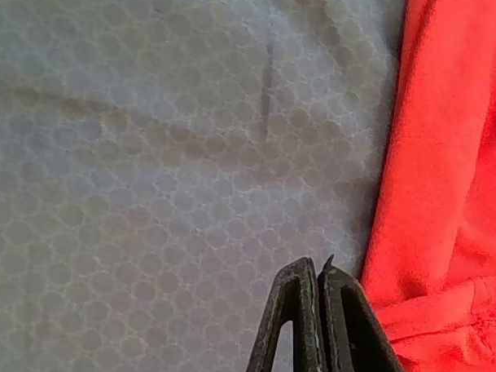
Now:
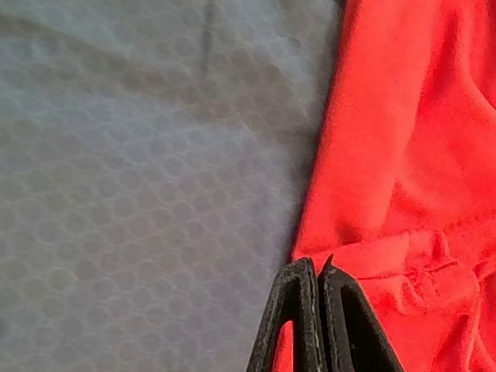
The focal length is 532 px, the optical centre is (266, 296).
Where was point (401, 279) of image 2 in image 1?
[467, 330]
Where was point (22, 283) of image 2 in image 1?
[96, 352]
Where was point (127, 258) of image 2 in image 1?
[194, 322]
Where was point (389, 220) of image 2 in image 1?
[453, 270]
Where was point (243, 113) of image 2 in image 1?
[303, 171]
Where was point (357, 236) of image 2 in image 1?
[422, 290]
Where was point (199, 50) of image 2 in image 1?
[258, 114]
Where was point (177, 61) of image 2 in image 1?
[237, 126]
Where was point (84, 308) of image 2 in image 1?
out of view
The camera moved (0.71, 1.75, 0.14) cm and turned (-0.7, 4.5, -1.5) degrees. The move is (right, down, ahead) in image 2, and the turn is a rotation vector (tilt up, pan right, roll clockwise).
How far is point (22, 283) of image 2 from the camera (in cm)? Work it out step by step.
In image 1: (96, 352)
Lens distortion: small
Corrected for the turn = (96, 352) rotated by (0.7, -4.5, 1.5) degrees = (48, 342)
Shift in y = 342 - 283 = 59 px
Pixels from centre = 342 - 296 = 46 px
Depth = (focal length * move down - pixels from centre * move ahead) / shift = (532 * 1.75 - 46 * 0.14) / 59 = (931 - 6.44) / 59 = 924.56 / 59 = 15.7 cm
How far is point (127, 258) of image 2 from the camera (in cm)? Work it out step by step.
In image 1: (194, 322)
Lens distortion: small
Corrected for the turn = (194, 322) rotated by (0.7, -4.5, 1.5) degrees = (150, 313)
Shift in y = 313 - 258 = 55 px
Pixels from centre = 313 - 296 = 17 px
Depth = (focal length * move down - pixels from centre * move ahead) / shift = (532 * 1.75 - 17 * 0.14) / 55 = (931 - 2.38) / 55 = 928.62 / 55 = 16.9 cm
